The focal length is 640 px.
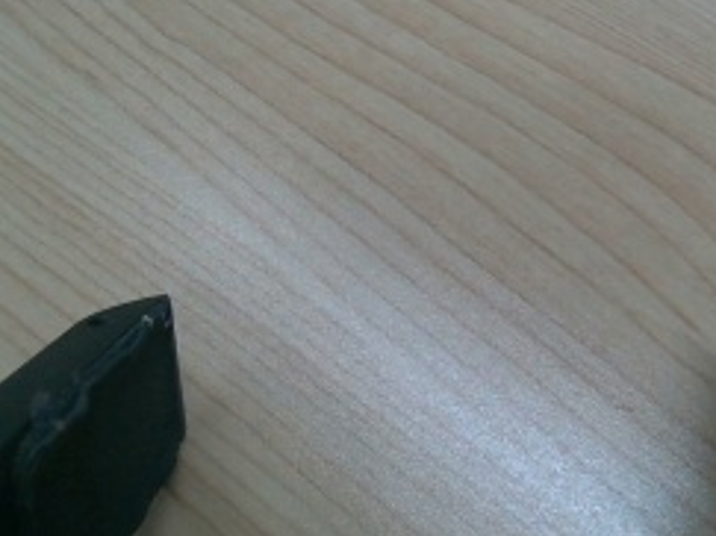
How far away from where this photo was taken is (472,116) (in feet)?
0.422

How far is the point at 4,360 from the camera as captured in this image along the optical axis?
11.1 centimetres

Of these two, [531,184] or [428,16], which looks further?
[428,16]

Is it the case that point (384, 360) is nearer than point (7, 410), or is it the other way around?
point (7, 410)

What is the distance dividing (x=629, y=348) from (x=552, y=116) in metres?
0.051

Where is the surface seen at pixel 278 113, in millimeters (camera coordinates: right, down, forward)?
(-16, -31, 133)

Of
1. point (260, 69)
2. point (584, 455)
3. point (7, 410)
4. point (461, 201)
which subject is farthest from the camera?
point (260, 69)

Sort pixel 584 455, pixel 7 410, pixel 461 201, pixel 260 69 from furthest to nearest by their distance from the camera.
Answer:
pixel 260 69
pixel 461 201
pixel 584 455
pixel 7 410

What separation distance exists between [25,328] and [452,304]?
0.073 metres

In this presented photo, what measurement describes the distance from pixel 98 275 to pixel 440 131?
0.227 feet

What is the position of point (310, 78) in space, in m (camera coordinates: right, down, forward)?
(-0.009, -0.040, 0.137)

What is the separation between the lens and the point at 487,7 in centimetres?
14.4

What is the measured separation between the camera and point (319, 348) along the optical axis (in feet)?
0.352

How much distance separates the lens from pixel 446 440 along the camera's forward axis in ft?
0.322

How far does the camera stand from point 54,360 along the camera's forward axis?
7.1 cm

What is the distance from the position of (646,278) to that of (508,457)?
1.60 inches

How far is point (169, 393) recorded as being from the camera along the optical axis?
0.084 m

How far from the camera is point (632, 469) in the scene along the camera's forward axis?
9.3cm

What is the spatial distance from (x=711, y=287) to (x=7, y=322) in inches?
4.79

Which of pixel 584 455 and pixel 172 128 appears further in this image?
pixel 172 128

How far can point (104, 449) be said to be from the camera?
69 mm

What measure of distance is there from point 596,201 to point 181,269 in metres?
0.077

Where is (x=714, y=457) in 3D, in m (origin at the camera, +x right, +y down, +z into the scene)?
(0.055, 0.029, 0.093)
